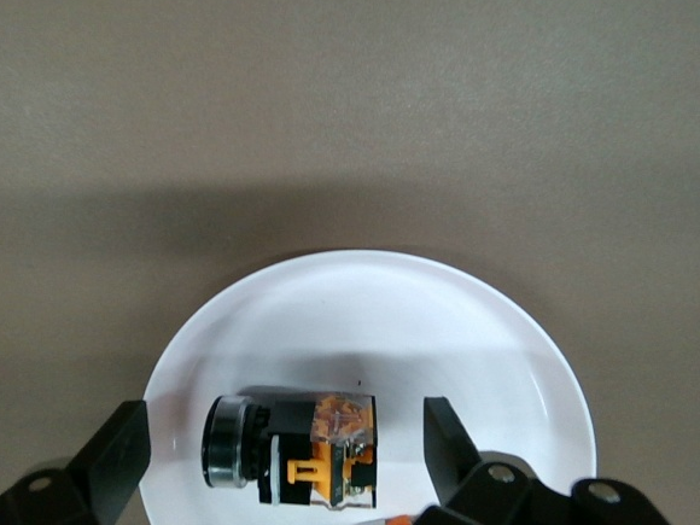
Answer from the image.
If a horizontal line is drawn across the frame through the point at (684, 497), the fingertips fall above it.
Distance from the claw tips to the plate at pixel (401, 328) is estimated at 58 mm.
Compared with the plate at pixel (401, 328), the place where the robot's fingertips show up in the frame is lower.
